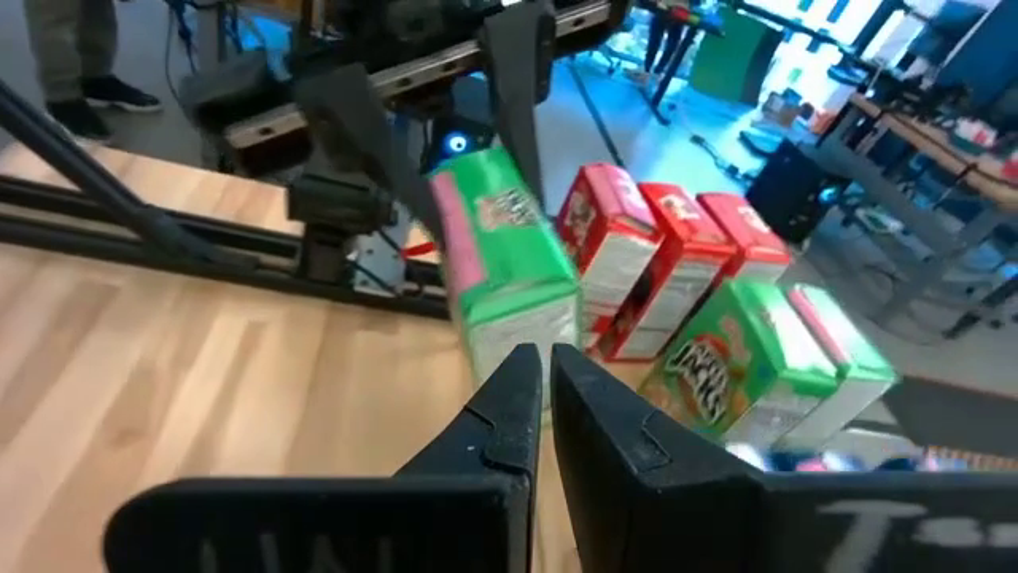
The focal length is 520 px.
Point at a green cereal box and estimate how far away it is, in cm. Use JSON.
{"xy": [743, 374], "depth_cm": 27.3}
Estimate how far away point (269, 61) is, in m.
0.200
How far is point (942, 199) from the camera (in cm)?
292.4
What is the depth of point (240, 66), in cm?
19.2
